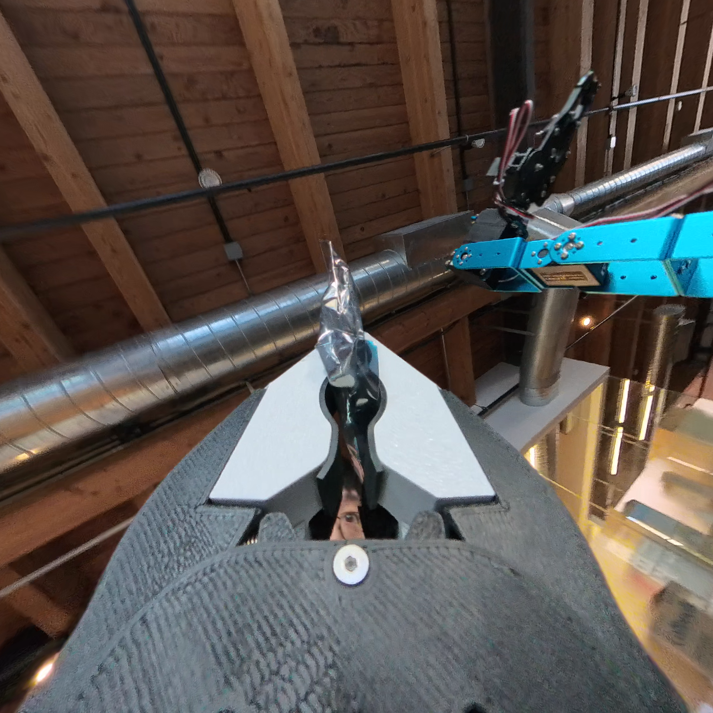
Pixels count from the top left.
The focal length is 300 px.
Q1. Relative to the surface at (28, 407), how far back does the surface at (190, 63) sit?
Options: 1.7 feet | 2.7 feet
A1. 1.7 feet

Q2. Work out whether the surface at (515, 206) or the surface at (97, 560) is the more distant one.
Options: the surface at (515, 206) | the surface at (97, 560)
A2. the surface at (97, 560)

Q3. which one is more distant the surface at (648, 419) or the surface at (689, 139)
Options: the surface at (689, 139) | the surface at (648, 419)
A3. the surface at (689, 139)

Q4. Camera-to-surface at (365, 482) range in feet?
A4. 0.3 feet

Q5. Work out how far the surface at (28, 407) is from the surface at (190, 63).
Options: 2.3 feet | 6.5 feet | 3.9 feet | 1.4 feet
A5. 6.5 feet

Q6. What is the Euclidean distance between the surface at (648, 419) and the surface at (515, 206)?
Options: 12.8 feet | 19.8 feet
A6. 12.8 feet

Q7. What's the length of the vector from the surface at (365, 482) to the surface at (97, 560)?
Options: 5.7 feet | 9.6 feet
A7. 9.6 feet

